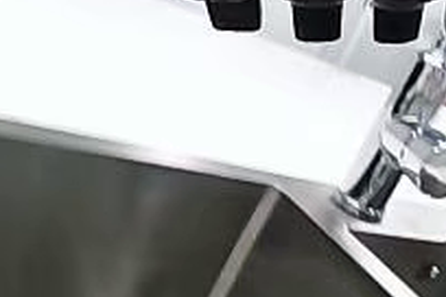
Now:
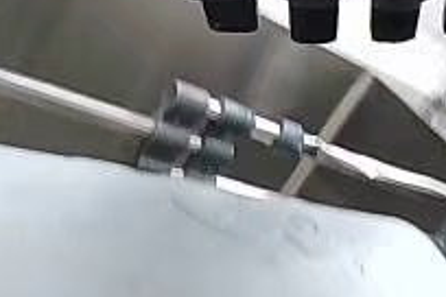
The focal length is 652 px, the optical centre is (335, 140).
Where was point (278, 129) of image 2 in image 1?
out of view
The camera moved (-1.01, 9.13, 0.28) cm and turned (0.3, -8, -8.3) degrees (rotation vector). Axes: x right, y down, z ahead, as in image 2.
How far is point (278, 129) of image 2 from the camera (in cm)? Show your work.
Match in image 1: out of view, so can't triangulate
Estimated depth ≈ 27.9 cm
